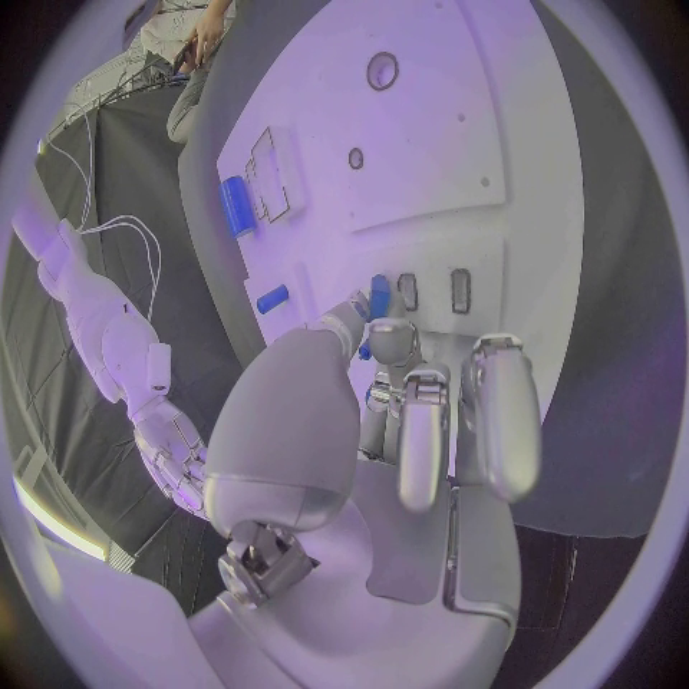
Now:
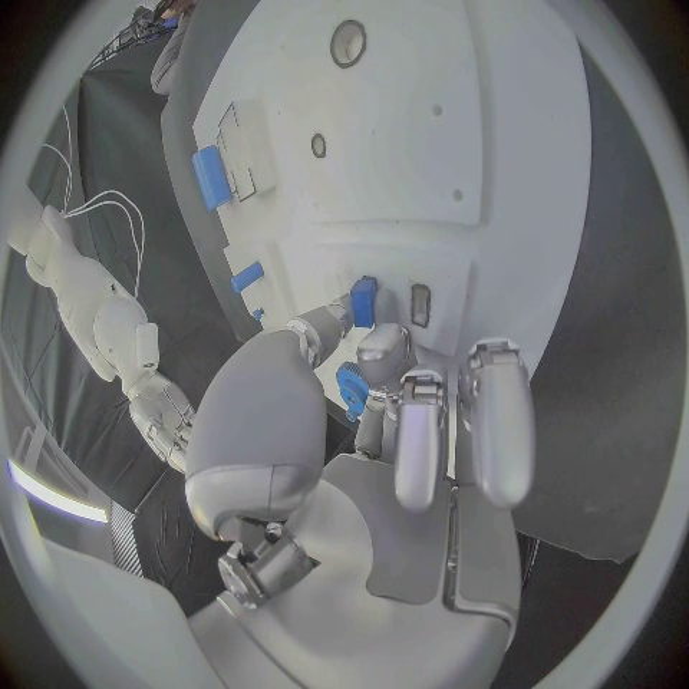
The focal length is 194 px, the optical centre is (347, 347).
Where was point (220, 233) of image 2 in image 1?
[239, 266]
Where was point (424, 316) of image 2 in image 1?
[464, 302]
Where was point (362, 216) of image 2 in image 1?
[400, 215]
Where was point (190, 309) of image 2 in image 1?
[200, 355]
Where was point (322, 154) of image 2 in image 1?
[359, 165]
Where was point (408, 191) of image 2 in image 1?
[442, 185]
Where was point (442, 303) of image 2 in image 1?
[481, 284]
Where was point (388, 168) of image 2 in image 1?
[423, 168]
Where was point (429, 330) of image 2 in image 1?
[471, 316]
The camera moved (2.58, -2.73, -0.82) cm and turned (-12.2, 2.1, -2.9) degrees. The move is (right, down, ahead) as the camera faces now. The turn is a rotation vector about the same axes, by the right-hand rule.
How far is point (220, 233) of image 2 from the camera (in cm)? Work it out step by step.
In image 1: (239, 266)
Lens distortion: too large to triangulate
Depth ≈ 29.1 cm
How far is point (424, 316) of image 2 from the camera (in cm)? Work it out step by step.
In image 1: (464, 302)
Lens distortion: too large to triangulate
Depth ≈ 11.4 cm
